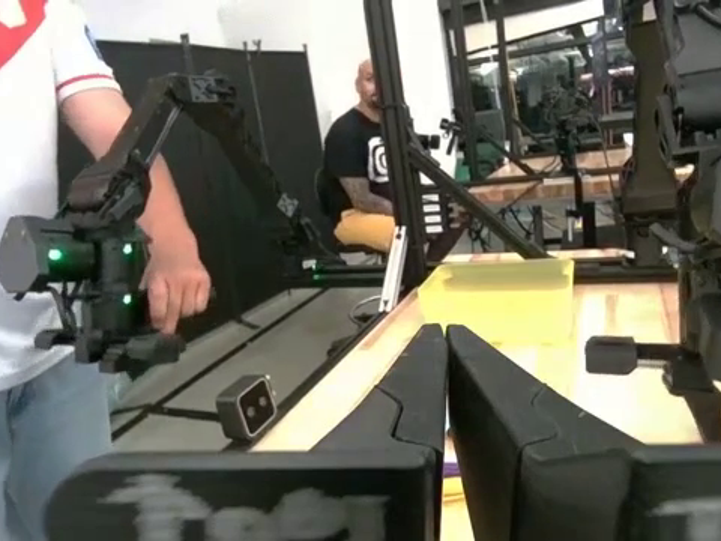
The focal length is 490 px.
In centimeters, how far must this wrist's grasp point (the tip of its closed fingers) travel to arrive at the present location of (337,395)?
43.3

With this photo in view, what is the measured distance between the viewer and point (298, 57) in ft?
11.429

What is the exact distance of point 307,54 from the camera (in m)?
3.566

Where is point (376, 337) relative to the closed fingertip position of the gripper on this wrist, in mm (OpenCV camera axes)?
(1, 70, 543)

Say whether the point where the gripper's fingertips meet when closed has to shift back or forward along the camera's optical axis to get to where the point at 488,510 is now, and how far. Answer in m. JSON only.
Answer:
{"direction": "back", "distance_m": 0.033}

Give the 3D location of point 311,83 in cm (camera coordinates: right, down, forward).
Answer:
(-34.5, -135.6, 359.0)

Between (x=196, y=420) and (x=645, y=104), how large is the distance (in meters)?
1.997

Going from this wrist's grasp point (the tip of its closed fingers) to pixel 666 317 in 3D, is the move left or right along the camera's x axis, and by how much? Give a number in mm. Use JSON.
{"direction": "right", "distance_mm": 345}

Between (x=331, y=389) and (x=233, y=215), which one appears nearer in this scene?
(x=331, y=389)

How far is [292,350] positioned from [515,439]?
8.332 ft

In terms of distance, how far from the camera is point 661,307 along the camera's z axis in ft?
1.900

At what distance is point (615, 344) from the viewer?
1.102ft

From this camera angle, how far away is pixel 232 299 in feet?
9.784

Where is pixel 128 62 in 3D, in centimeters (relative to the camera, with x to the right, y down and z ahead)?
(-115.0, -104.0, 254.7)

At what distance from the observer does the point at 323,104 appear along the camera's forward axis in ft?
11.950

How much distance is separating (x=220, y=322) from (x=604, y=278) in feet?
8.269

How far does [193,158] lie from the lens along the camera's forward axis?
2762 millimetres

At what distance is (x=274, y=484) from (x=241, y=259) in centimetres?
308.8

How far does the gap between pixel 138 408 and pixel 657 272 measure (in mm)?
2239

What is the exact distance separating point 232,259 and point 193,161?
0.593 meters

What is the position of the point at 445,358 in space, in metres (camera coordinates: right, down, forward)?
(0.016, 0.016, 0.088)

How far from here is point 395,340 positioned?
62.9cm

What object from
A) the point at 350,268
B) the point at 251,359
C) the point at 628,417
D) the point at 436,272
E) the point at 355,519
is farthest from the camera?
the point at 251,359

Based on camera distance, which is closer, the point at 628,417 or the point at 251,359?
the point at 628,417

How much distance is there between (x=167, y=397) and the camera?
233.0 cm

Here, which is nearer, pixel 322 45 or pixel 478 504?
pixel 478 504

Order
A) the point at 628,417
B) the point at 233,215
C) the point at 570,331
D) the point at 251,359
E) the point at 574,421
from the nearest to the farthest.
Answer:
the point at 574,421
the point at 628,417
the point at 570,331
the point at 251,359
the point at 233,215
